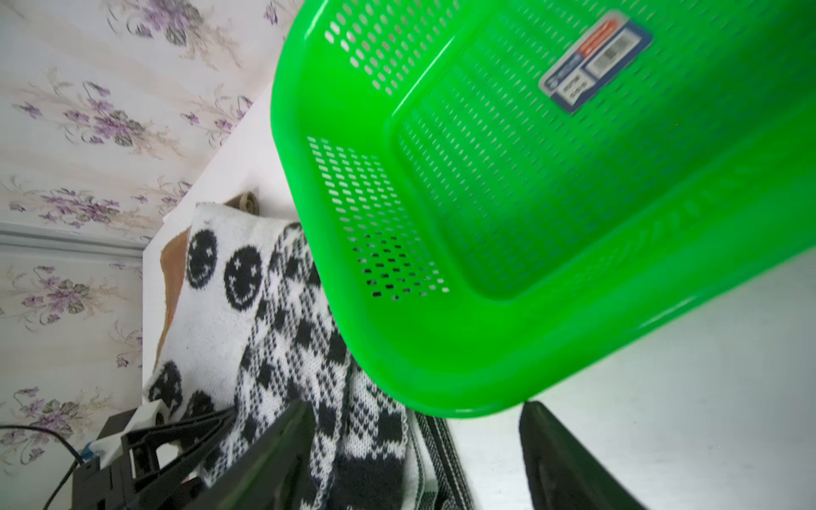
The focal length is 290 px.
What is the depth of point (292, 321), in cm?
22.7
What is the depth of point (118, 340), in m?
0.607
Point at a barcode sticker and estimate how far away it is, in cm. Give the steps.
Location: (616, 39)
Edges: (576, 41), (612, 79)
Span in pixels = √((612 − 576)² + (79 − 41)²) = 52 px
Physical span ≈ 3.5 cm
Distance from the camera = focal length × physical span / span in pixels = 290 × 3.5 / 52 = 19.5 cm
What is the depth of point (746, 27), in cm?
14.7
